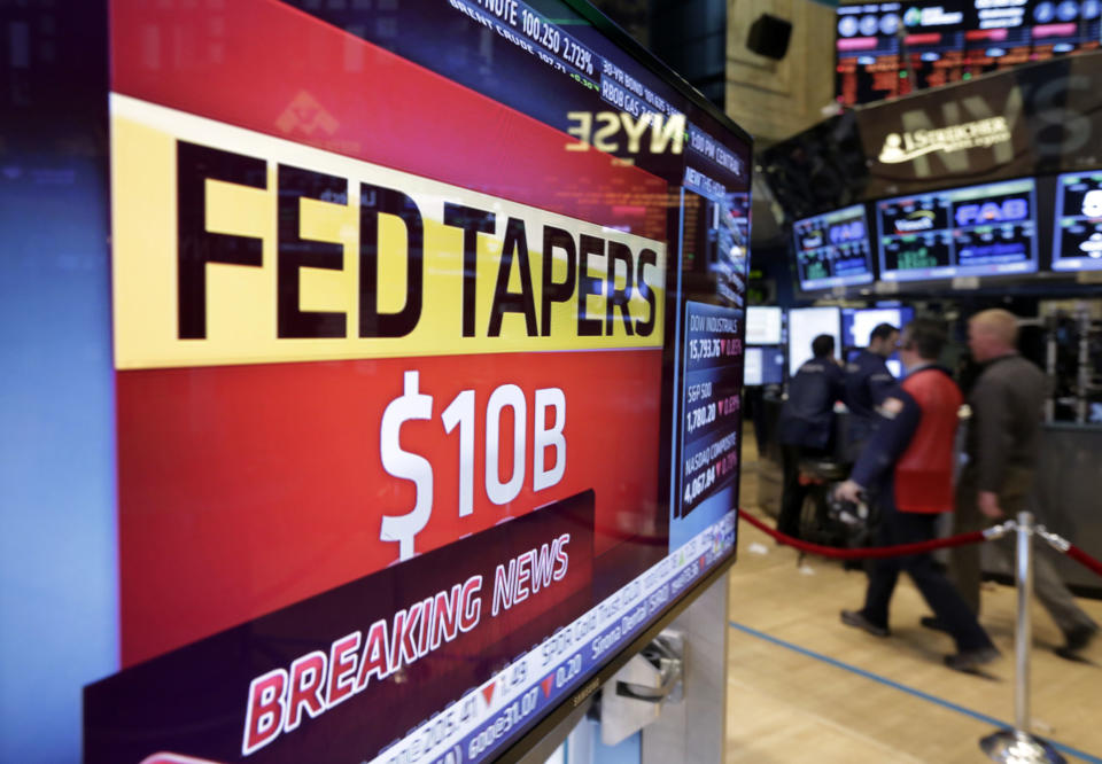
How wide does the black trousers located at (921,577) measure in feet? 1.3ft
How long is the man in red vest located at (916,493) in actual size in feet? 5.3ft
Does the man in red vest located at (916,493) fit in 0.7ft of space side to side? No
